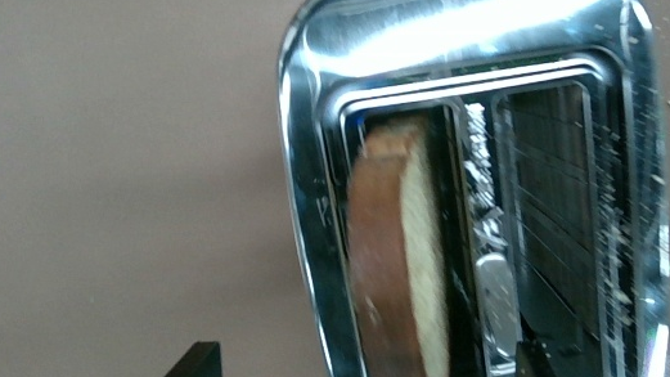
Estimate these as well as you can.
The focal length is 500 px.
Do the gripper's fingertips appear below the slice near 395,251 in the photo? yes
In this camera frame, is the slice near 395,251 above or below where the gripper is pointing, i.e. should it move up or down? up
